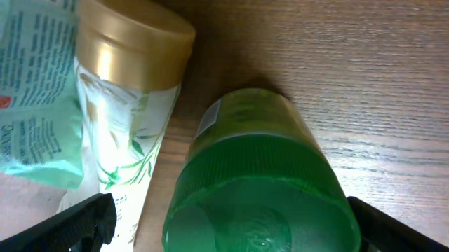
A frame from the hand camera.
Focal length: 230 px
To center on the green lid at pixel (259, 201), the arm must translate right.
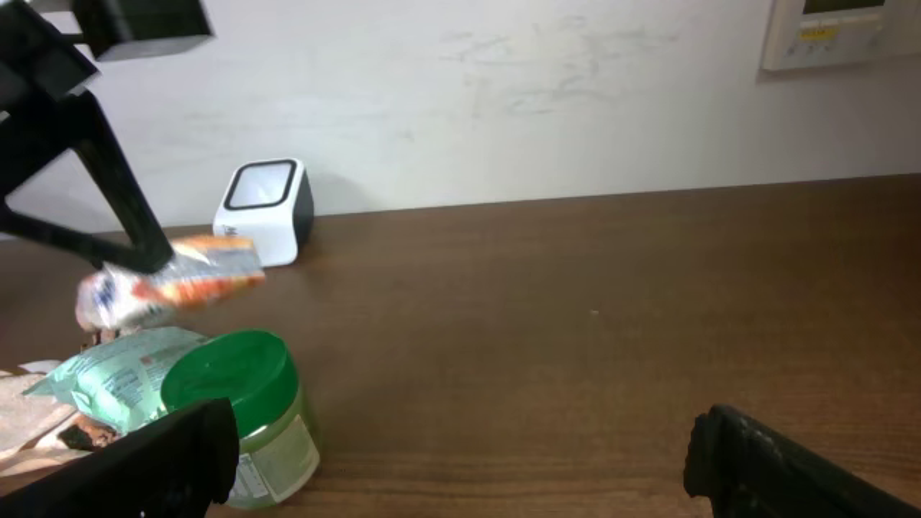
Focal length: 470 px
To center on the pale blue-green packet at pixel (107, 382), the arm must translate left.
